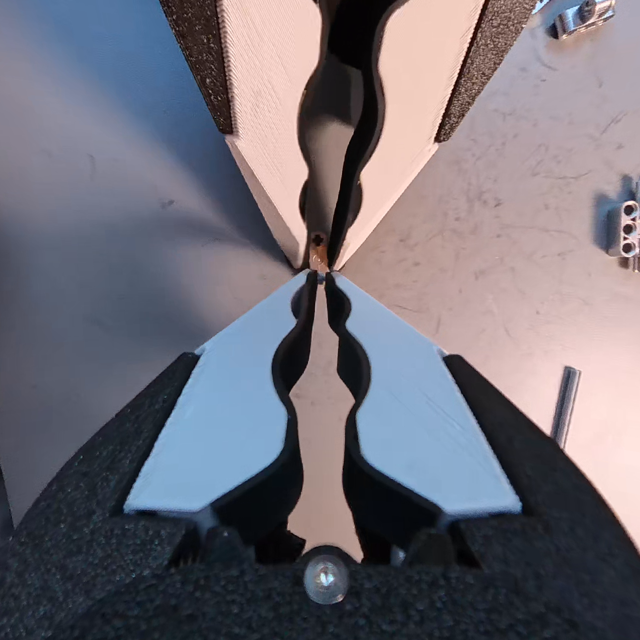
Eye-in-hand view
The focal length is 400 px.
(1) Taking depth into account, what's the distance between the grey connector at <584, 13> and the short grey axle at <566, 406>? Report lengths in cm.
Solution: approx. 16.5 cm
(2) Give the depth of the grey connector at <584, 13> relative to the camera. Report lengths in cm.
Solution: approx. 16.0 cm
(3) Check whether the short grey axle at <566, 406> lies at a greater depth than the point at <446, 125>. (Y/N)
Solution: Y
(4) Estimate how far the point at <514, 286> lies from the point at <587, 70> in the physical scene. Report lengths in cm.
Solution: approx. 9.6 cm
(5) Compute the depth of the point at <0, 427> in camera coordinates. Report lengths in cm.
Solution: approx. 17.9 cm
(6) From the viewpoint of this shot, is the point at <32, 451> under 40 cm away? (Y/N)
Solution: Y
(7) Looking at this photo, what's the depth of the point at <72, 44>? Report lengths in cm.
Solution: approx. 16.4 cm
